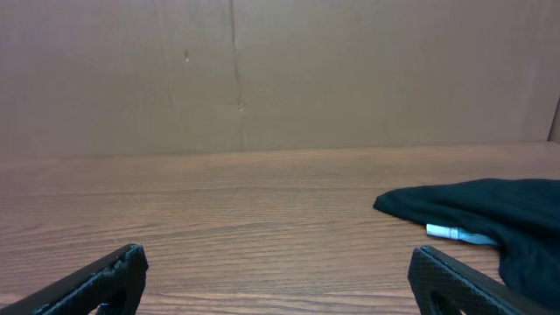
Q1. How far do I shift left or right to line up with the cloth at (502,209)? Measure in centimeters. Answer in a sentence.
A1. To line the gripper up with the cloth at (502,209), it needs to move 27.1 centimeters right.

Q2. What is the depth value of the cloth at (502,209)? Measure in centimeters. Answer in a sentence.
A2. Measured from the camera, the cloth at (502,209) is 34.0 centimeters away.

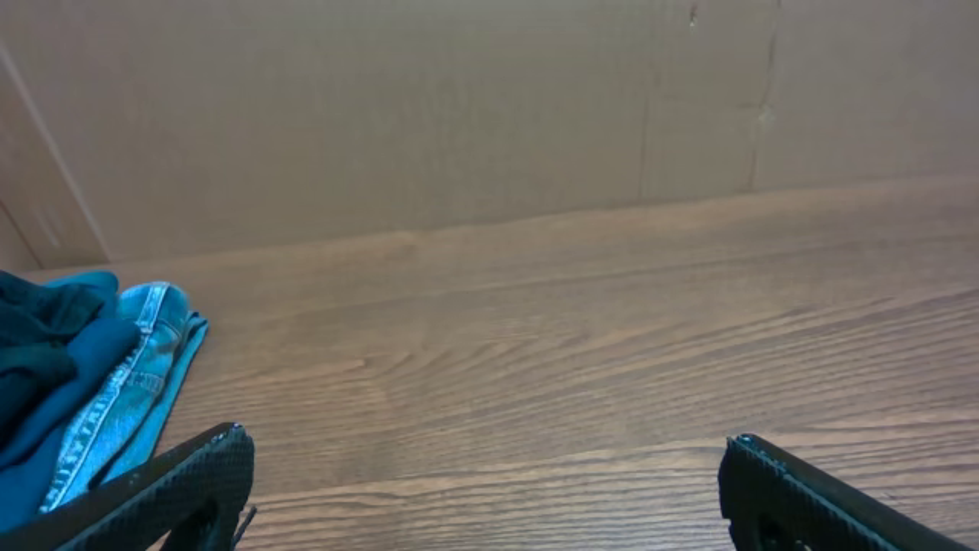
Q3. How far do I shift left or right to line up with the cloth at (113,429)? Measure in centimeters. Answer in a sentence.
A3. To line the gripper up with the cloth at (113,429), it needs to move 24.0 centimeters left.

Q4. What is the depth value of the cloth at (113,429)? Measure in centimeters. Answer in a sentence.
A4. Measured from the camera, the cloth at (113,429) is 31.3 centimeters away.

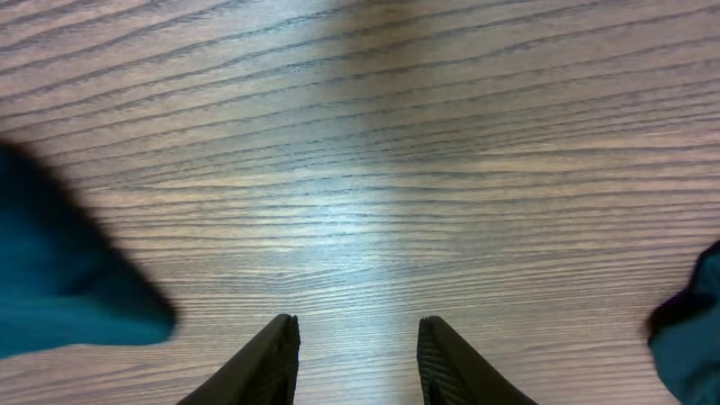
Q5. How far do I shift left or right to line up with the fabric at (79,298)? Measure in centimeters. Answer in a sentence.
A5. To line the gripper up with the fabric at (79,298), it needs to move 17.4 centimeters left.

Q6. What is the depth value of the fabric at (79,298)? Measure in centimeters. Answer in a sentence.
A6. Measured from the camera, the fabric at (79,298) is 22.6 centimeters away.

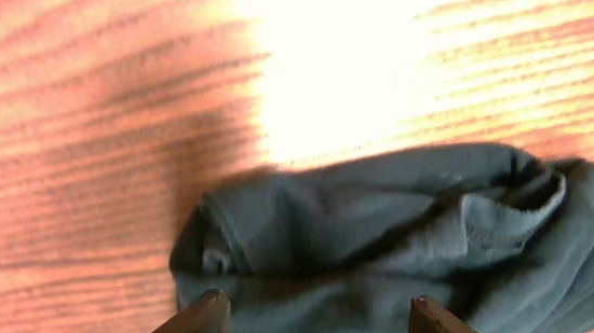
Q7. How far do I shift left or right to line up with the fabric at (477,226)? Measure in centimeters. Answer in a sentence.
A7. To line the gripper up with the fabric, it needs to move 7.1 centimeters right.

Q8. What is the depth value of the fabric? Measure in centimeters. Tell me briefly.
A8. Measured from the camera, the fabric is 15.8 centimeters away.

